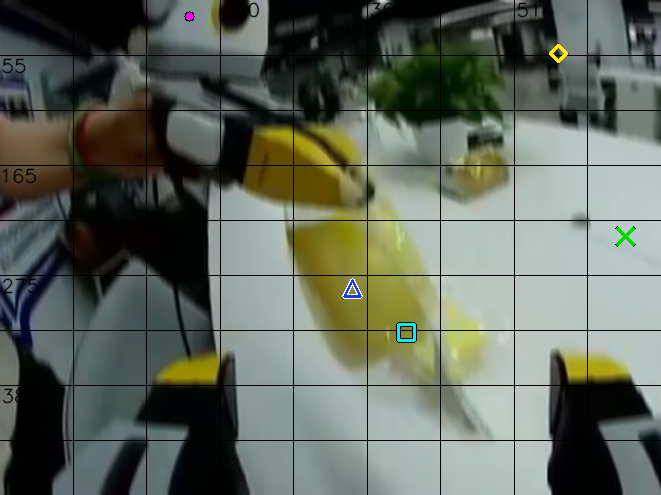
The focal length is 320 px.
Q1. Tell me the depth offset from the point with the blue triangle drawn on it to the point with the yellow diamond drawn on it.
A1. Around 3.385 meters, I think.

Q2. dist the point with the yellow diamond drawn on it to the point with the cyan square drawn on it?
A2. They're about 5.857 meters apart.

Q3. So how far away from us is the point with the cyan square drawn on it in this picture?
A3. 0.121 meters from the camera.

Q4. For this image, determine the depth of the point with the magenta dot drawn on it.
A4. Around 0.131 meters.

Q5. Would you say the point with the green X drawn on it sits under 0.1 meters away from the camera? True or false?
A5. False

